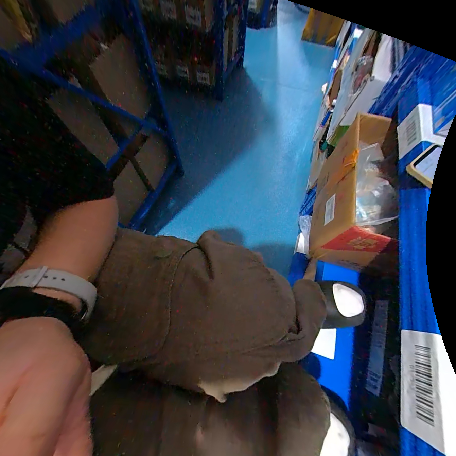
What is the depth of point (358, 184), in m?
0.42
